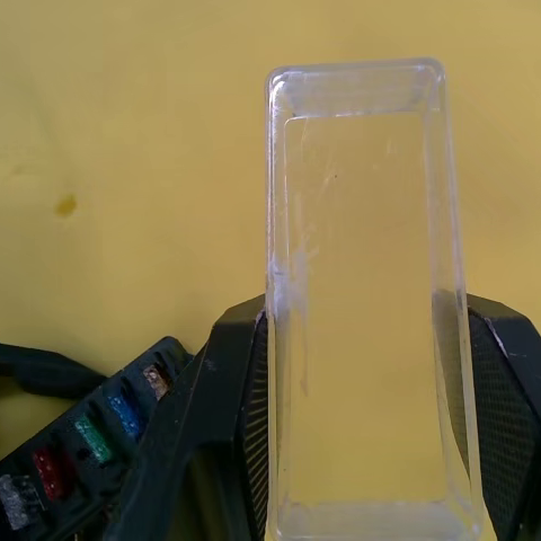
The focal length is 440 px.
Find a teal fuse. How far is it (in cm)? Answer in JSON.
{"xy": [87, 428], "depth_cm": 15.9}
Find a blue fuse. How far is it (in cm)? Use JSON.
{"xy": [127, 414], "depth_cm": 16.1}
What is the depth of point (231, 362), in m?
0.068
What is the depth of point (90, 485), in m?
0.154
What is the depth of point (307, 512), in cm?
9.1
